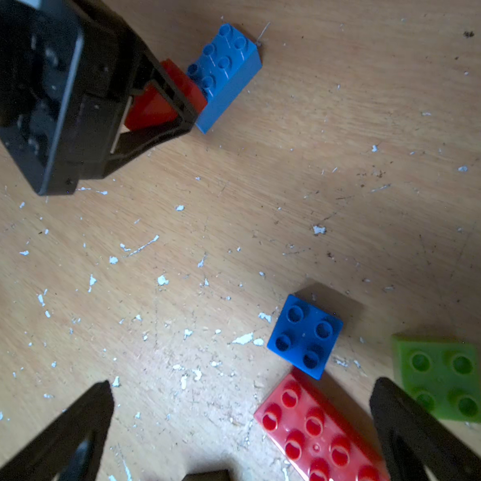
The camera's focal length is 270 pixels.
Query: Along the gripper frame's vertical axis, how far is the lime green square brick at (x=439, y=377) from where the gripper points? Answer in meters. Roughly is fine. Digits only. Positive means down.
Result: +0.02
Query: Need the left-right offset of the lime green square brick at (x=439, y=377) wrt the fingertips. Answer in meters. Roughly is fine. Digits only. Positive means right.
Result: +0.09
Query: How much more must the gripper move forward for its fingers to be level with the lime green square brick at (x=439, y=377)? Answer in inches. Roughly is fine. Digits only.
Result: 1
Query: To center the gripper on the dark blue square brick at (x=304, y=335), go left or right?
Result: right
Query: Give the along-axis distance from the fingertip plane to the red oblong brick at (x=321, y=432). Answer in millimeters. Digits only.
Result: 19
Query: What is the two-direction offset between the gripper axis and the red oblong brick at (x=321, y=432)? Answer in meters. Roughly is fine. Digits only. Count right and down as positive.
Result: [+0.04, +0.05]
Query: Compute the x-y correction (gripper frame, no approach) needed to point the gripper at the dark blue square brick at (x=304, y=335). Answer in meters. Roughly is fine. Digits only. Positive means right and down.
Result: [+0.04, +0.02]
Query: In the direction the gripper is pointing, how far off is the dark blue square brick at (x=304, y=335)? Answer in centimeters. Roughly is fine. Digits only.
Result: 5
